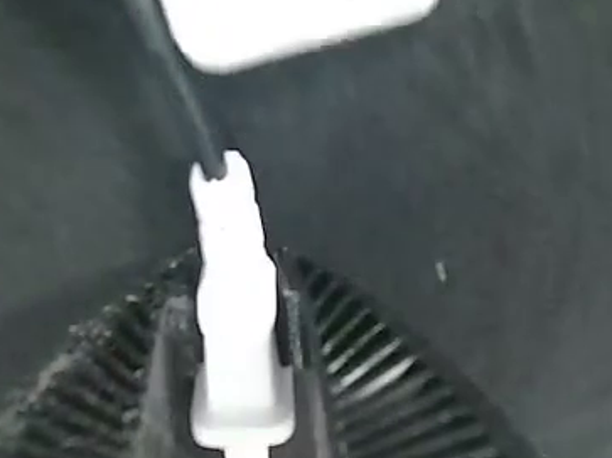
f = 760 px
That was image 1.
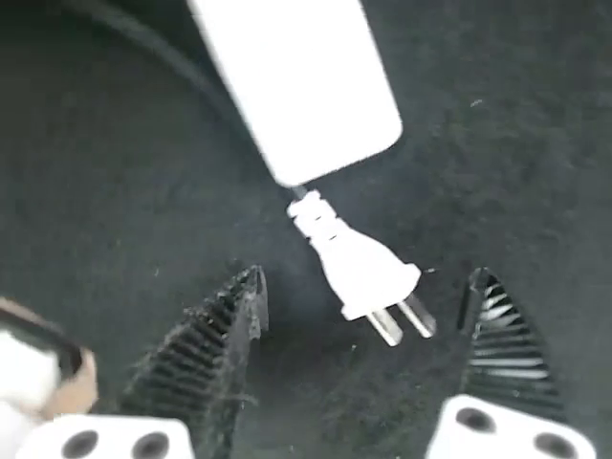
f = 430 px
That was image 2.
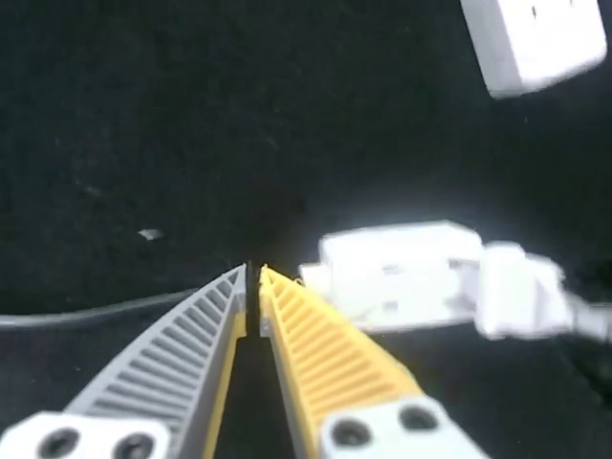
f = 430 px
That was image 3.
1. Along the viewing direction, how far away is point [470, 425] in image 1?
About 93 mm.
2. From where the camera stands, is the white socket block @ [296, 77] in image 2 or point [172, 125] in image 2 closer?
The white socket block @ [296, 77] in image 2.
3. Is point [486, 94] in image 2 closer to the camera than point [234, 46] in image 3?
Yep.
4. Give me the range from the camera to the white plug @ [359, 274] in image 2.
About 125 mm.
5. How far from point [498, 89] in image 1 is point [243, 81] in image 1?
About 36 mm.
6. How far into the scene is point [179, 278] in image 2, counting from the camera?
About 129 mm.
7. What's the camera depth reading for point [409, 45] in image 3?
About 142 mm.
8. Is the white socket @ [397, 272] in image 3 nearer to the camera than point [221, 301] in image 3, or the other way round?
Point [221, 301] in image 3.
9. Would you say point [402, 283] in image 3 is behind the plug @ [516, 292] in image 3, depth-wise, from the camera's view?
Yep.
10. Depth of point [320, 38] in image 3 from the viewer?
About 135 mm.
